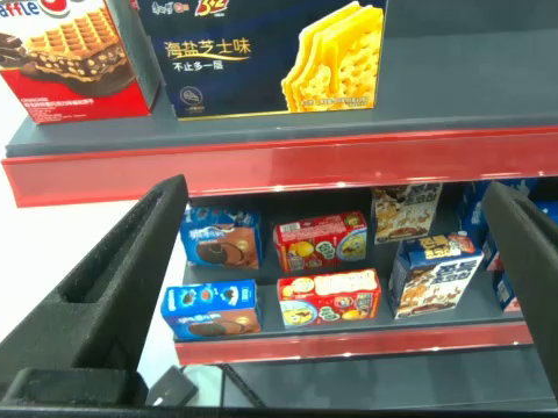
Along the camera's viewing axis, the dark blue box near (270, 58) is 27.1 cm out.
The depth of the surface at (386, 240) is 66.3 cm.
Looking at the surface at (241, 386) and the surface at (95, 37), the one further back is the surface at (241, 386).
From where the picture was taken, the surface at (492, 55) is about 35.0 cm away.
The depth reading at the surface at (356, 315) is 59.7 cm.
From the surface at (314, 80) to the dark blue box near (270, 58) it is 3.7 cm.
